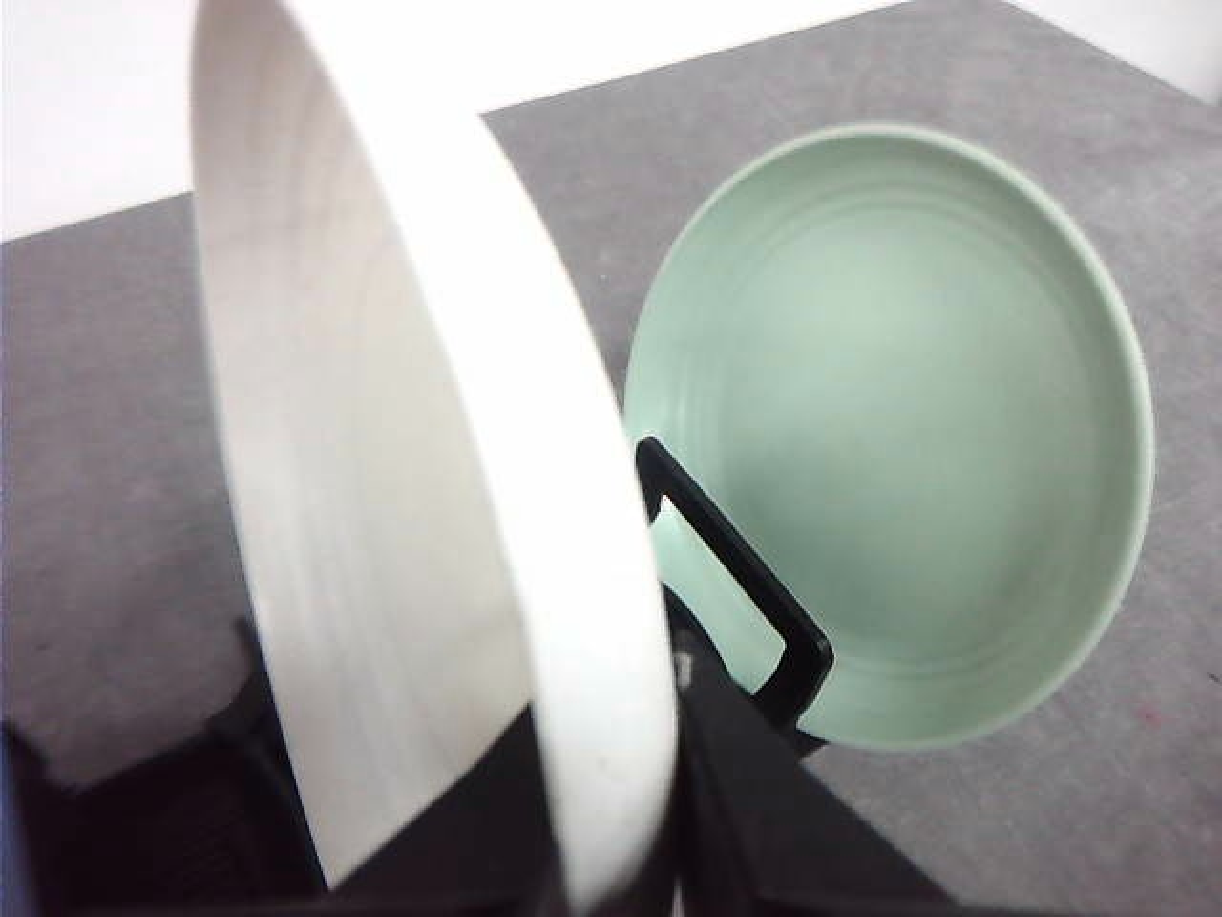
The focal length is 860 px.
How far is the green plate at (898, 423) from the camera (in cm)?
26.9
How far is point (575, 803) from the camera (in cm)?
7.7
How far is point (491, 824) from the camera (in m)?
0.079
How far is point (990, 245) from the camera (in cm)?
26.2
